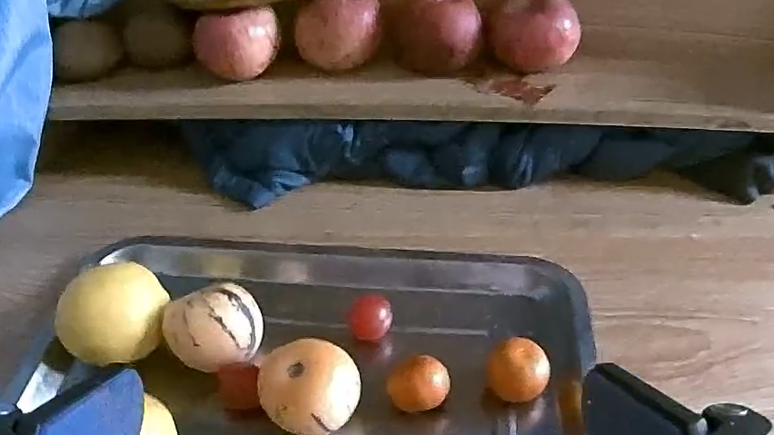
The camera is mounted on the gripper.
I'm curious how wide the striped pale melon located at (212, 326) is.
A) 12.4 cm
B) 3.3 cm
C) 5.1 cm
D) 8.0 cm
C
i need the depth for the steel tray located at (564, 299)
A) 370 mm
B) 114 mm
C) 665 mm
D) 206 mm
A
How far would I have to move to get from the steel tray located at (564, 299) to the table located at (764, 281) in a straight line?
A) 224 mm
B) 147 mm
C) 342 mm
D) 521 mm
B
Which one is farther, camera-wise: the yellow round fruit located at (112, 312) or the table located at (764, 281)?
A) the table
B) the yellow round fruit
A
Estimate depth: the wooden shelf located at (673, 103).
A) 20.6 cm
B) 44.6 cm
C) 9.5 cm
B
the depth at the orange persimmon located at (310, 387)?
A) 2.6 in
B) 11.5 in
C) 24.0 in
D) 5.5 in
B
